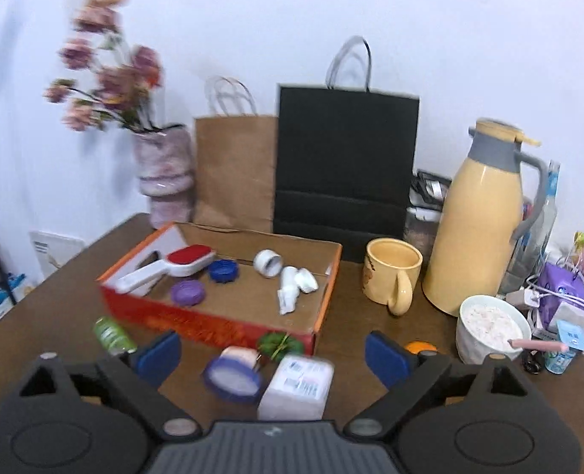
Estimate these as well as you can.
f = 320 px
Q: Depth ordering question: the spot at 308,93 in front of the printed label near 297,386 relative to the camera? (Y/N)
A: N
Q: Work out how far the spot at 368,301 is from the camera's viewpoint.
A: about 51.4cm
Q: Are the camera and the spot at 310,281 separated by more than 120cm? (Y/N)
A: N
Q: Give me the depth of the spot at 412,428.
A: about 5.2cm
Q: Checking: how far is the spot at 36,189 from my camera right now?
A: about 95.4cm
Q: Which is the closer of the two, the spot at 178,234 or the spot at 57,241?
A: the spot at 178,234
